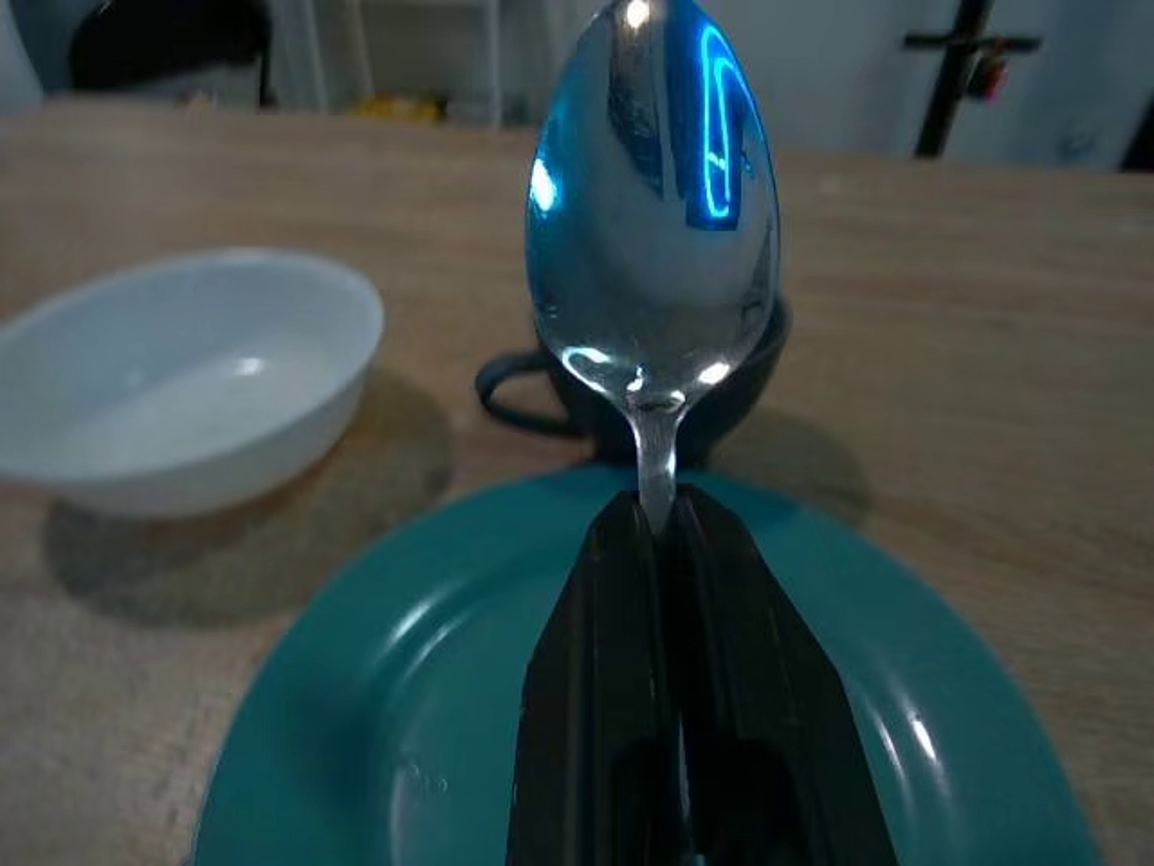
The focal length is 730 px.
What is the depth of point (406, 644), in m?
0.210
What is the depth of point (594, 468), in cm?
26.1
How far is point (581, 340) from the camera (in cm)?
13.0
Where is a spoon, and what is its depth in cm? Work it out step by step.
Location: (651, 208)
Edge pixels: (527, 267), (778, 267)
Span in the image = 778 - 527 = 251 px
Actual span ≈ 4.4 cm
Depth = focal length · actual span / span in the image = 730 · 4.4 / 251 = 12.8 cm
